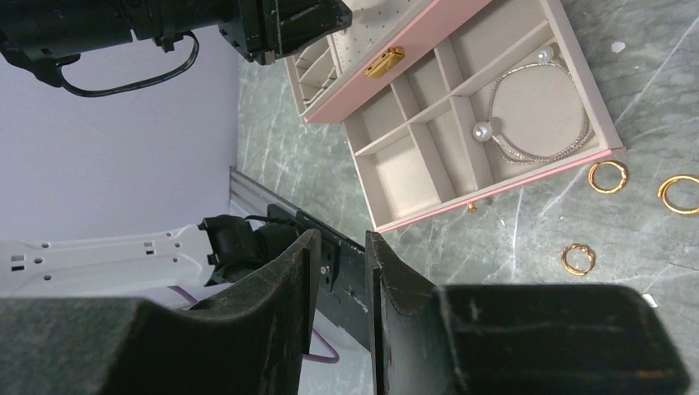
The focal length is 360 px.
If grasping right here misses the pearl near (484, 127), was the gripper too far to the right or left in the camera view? left
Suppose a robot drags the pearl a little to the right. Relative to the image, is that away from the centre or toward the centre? away from the centre
